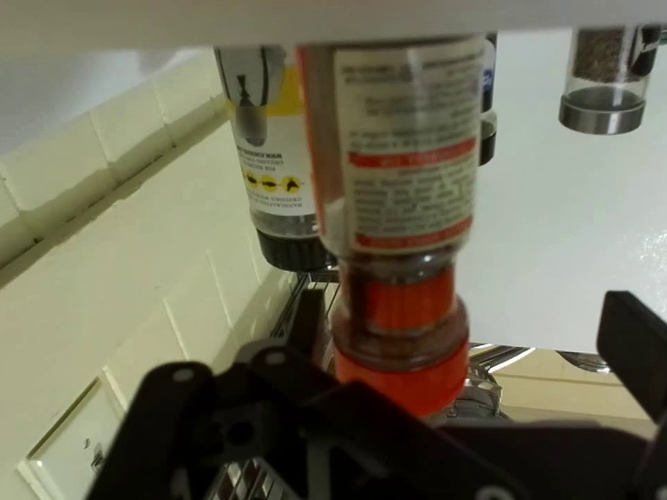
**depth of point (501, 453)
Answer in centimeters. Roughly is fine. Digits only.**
8

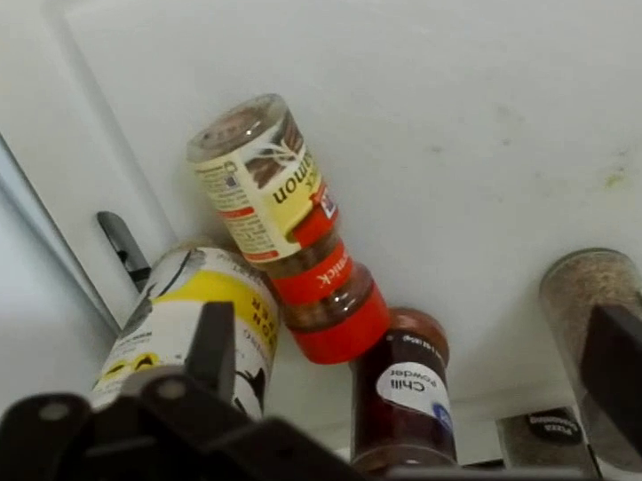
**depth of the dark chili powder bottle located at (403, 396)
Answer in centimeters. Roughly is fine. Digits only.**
26

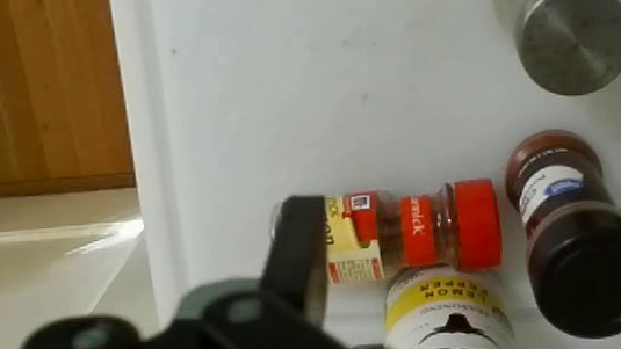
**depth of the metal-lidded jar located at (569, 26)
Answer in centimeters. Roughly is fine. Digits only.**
32

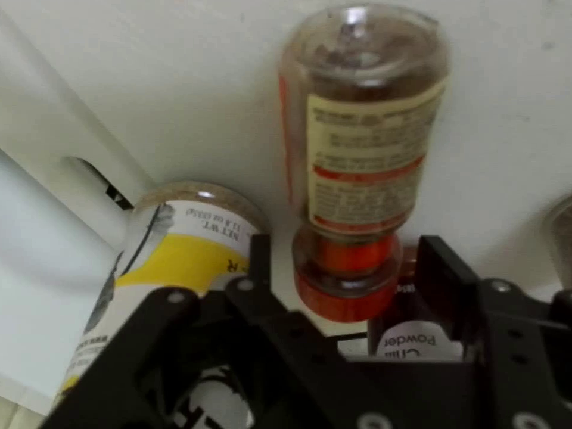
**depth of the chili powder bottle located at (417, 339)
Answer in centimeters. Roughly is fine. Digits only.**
17

